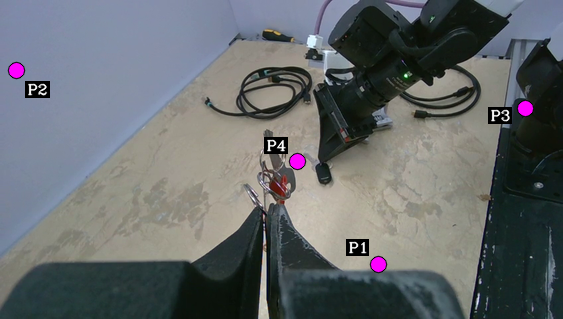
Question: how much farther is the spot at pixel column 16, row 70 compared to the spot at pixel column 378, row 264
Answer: The additional distance from the camera to the spot at pixel column 16, row 70, beyond the spot at pixel column 378, row 264, is 128 mm.

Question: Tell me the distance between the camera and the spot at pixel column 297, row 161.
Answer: The depth of the spot at pixel column 297, row 161 is 508 mm.

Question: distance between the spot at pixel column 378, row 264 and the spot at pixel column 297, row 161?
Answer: The segment joining the spot at pixel column 378, row 264 and the spot at pixel column 297, row 161 has a length of 219 mm.

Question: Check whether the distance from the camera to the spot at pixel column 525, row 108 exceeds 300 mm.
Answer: Yes

